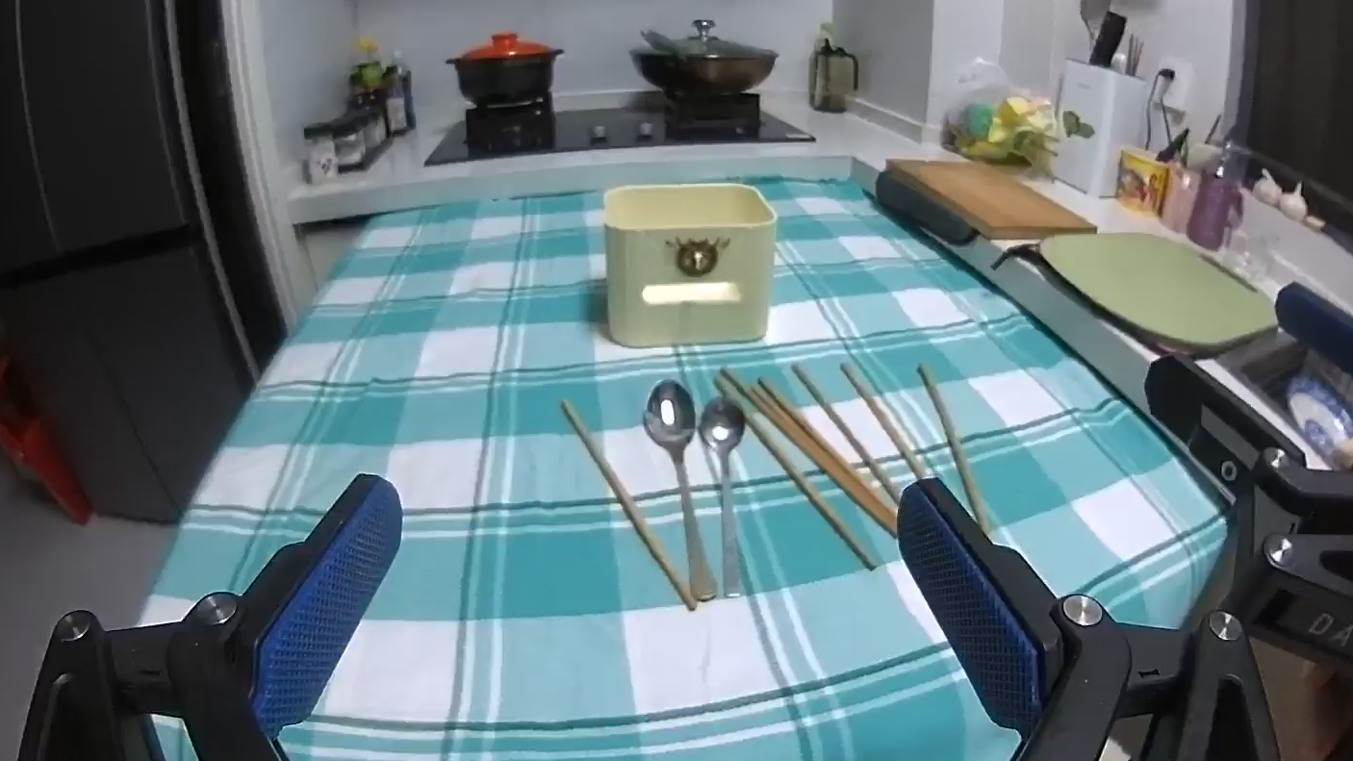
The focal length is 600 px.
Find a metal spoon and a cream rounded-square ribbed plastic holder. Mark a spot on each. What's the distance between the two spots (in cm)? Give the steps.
Metal spoon: pixel (669, 412), depth ≈ 46.1 cm
Cream rounded-square ribbed plastic holder: pixel (690, 251), depth ≈ 53.0 cm
Offset in the image plane ≈ 13.4 cm
Depth offset = 53.0 - 46.1 = 6.9 cm
Straight-line distance = √(offset in the image plane² + depth offset²) = √(13.4² + 6.9²) = 15.1 cm
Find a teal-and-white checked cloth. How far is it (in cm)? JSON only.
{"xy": [524, 728], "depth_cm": 24.7}
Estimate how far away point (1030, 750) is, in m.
0.042
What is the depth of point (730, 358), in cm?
55.6
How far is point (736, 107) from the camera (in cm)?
119.8
